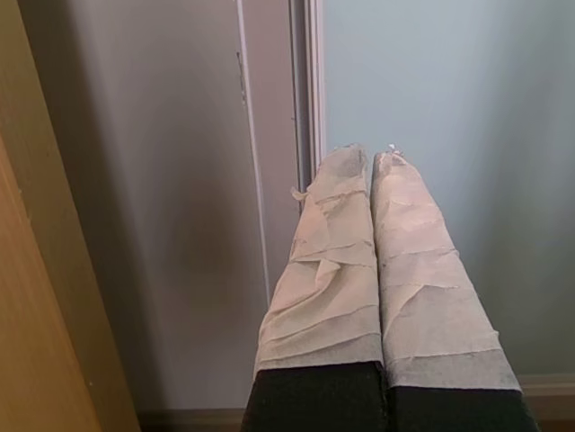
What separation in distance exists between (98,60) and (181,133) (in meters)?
0.109

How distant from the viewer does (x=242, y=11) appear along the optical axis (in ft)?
1.838

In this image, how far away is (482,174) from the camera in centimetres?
69.0

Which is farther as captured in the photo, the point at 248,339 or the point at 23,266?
the point at 248,339

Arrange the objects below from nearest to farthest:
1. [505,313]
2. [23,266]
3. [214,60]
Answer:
[23,266] → [214,60] → [505,313]

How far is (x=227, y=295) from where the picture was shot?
0.760 m

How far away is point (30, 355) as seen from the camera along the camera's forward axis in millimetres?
411

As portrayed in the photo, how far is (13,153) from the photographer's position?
312 mm

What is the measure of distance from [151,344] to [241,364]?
0.126 m

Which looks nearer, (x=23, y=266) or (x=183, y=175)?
(x=23, y=266)

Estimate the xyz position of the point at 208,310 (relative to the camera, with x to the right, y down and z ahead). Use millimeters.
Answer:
(-104, 122, 774)

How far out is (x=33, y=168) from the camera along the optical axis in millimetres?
330

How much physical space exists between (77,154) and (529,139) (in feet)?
1.661

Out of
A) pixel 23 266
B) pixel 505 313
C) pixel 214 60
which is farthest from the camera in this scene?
pixel 505 313

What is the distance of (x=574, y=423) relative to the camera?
0.904 m

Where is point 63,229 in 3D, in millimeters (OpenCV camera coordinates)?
(-138, 8, 364)

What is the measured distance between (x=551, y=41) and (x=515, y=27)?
44 millimetres

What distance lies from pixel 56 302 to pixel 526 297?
63.3cm

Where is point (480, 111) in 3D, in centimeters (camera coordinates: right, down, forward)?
(21.4, -11.7, 64.6)

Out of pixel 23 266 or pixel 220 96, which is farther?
pixel 220 96

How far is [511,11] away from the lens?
0.585 m

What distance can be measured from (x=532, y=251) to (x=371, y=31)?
0.362 m

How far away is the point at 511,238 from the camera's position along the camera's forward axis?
0.740 m
